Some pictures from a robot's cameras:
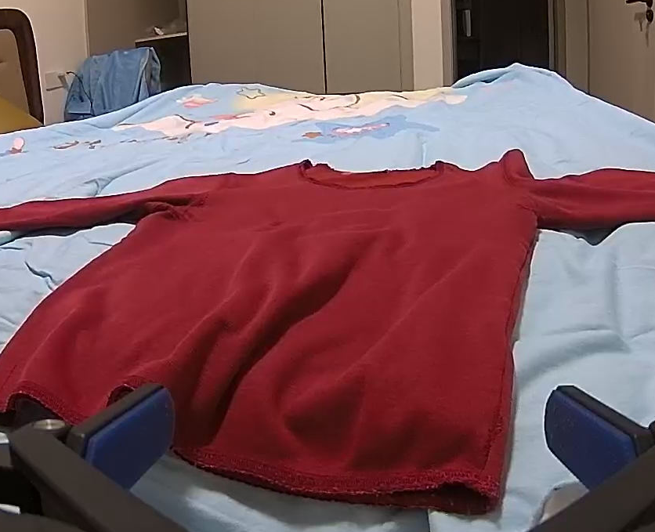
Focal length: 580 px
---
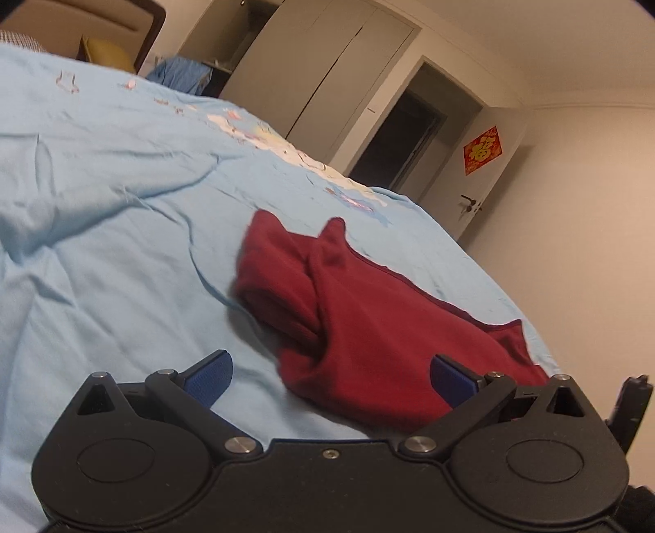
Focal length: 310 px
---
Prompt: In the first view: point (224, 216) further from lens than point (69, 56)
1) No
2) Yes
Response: 1)

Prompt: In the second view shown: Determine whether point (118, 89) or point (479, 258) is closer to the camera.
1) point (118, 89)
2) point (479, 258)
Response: 1)

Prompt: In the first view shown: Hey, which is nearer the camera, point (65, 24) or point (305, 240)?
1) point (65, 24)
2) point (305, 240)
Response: 2)

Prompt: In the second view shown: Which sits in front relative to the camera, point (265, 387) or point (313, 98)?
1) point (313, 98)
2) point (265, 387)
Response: 2)

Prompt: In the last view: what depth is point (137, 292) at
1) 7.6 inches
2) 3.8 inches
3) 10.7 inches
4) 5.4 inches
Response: 4)

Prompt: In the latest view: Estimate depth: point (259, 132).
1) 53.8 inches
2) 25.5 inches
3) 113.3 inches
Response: 1)

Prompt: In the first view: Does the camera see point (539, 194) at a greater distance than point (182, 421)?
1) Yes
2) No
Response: 1)

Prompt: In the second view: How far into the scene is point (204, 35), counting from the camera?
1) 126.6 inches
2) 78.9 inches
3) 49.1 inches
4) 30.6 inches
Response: 2)

